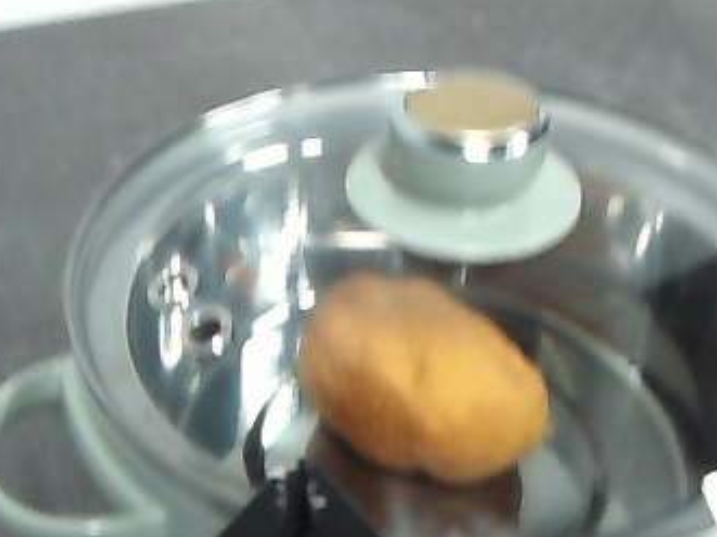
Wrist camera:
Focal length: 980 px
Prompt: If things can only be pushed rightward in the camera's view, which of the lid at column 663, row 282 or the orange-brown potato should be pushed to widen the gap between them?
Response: the lid

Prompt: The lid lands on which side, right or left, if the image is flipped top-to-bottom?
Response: right

